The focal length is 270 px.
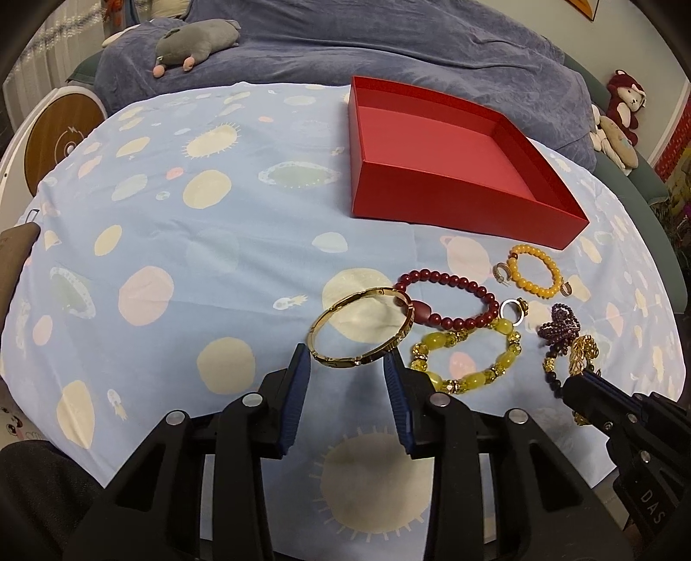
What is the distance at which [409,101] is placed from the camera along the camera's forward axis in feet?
1.012

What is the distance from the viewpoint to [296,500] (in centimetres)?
9.6

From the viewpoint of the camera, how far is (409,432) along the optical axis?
0.228 ft

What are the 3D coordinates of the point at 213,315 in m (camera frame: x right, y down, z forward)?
(-0.078, 0.021, 0.143)

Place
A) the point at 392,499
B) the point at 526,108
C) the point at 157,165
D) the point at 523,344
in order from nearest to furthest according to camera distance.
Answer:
the point at 392,499, the point at 523,344, the point at 157,165, the point at 526,108

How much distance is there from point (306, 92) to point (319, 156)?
0.681ft

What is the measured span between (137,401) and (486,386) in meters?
0.210

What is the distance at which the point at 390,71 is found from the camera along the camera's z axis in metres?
0.669

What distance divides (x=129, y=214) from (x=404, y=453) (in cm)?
27.6

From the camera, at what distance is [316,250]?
0.176 meters

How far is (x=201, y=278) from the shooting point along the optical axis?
15.4cm

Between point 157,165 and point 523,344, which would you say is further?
point 157,165

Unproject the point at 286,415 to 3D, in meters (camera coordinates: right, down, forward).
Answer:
(-0.019, 0.043, 0.076)

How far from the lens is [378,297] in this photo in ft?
0.534

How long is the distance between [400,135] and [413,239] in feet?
0.563

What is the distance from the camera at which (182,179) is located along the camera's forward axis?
20.2 cm

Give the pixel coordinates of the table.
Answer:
(143, 242)

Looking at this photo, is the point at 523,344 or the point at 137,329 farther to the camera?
the point at 523,344

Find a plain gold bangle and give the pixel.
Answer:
(362, 329)
